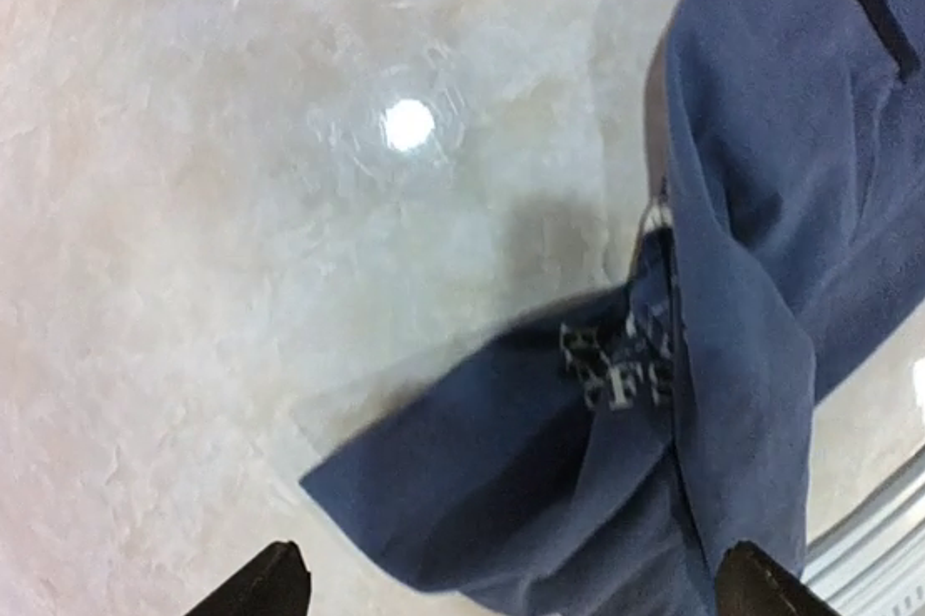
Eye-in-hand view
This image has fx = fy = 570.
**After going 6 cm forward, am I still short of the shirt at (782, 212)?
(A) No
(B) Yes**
B

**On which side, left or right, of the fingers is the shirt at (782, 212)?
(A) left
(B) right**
B

